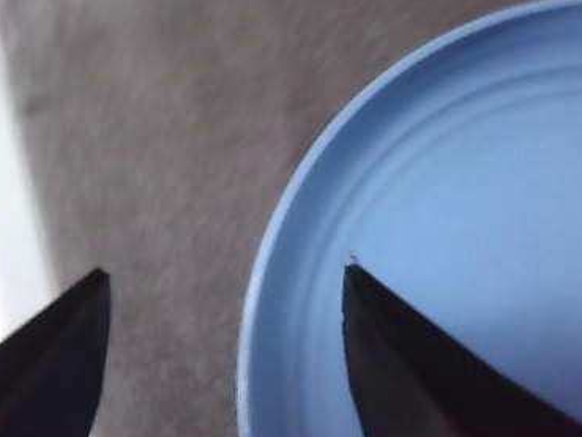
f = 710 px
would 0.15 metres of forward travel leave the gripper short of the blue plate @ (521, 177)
No.

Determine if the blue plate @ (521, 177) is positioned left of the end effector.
No.

